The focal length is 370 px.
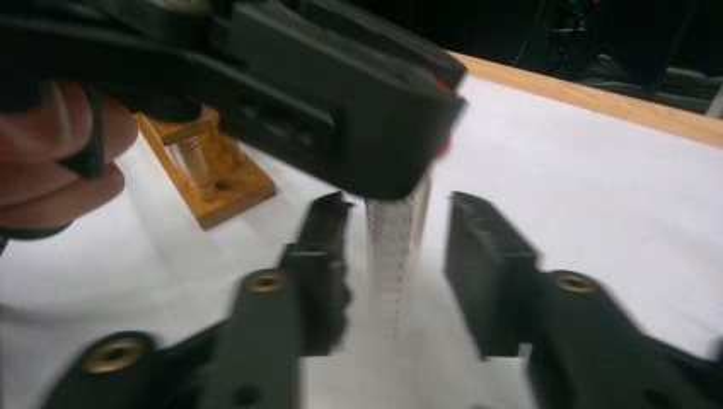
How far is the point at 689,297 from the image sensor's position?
210mm

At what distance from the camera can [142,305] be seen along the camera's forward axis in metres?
0.242

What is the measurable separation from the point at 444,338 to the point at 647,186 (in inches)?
8.23

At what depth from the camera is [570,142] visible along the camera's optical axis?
33.6 cm

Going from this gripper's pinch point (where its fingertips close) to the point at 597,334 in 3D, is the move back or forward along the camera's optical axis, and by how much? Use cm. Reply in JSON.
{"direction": "back", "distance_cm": 3.8}

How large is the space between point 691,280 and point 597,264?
49mm

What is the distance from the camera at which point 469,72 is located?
0.515m

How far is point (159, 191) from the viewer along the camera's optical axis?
0.338 metres

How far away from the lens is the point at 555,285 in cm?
9.0

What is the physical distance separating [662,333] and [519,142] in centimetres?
19.5

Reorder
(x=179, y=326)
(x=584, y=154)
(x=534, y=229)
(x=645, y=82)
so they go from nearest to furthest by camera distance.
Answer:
1. (x=179, y=326)
2. (x=534, y=229)
3. (x=584, y=154)
4. (x=645, y=82)

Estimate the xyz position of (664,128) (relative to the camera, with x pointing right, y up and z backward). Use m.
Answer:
(0.308, 0.076, -0.373)

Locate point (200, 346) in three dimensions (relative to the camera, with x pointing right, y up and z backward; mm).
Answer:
(-37, -33, -86)

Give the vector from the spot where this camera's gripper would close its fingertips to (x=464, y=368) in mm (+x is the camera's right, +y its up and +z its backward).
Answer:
(45, -80, -80)

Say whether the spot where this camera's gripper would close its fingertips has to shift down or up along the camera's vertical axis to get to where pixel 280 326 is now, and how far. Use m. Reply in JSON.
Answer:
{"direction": "down", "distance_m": 0.019}

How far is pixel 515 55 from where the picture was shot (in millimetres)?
1441

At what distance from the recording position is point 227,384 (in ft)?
0.214

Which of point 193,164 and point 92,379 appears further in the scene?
point 193,164

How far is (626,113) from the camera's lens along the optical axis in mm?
402

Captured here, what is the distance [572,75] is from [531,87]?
1.574 m

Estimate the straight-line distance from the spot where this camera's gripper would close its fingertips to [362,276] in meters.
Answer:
0.138

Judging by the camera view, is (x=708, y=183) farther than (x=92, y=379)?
Yes

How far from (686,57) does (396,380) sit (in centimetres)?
214.9

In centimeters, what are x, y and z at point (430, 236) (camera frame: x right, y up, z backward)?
(5.0, -2.3, -26.6)

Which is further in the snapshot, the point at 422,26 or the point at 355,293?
the point at 422,26

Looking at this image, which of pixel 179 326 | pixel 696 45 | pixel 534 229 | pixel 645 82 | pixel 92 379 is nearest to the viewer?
pixel 92 379

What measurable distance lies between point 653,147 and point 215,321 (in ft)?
1.231
